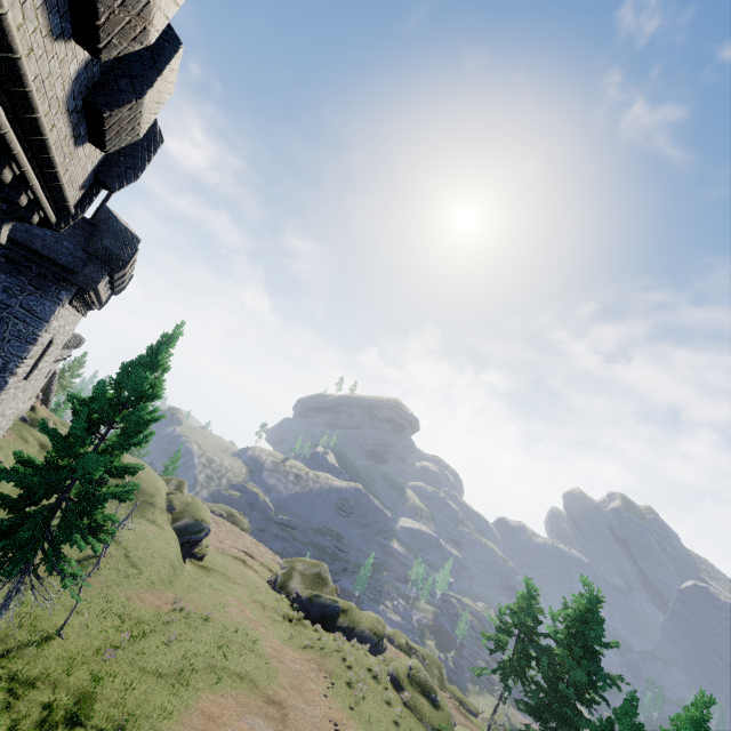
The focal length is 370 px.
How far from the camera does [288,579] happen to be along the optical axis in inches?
1831

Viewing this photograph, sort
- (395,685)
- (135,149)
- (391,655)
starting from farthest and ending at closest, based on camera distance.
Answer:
(391,655) → (395,685) → (135,149)

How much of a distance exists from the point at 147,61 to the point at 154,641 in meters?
28.5

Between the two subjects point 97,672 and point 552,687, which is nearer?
point 97,672

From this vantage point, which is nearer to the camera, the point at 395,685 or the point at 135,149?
the point at 135,149

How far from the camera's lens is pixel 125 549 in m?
31.6

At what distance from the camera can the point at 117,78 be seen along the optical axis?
5312mm

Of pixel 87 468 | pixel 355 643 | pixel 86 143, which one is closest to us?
pixel 86 143

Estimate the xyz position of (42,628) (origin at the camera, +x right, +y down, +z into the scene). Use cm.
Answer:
(-1584, 1292, 1794)

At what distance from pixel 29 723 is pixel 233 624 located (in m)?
18.8

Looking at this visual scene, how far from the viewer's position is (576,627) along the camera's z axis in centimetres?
2386

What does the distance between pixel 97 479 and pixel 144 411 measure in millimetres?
3006

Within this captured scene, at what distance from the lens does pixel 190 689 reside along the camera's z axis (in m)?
19.6

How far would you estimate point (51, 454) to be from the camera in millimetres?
14477

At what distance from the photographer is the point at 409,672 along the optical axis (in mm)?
29297

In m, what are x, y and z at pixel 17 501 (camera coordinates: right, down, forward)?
(-11.91, 4.67, 12.52)

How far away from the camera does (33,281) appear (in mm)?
14516

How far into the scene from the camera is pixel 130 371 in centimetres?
1420

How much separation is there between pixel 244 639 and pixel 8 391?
24.6 m

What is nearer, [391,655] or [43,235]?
[43,235]

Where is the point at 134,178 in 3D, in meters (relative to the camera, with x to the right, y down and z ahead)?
(-5.14, -4.15, 8.12)

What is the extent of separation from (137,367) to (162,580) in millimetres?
25714

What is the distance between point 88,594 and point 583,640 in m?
31.9
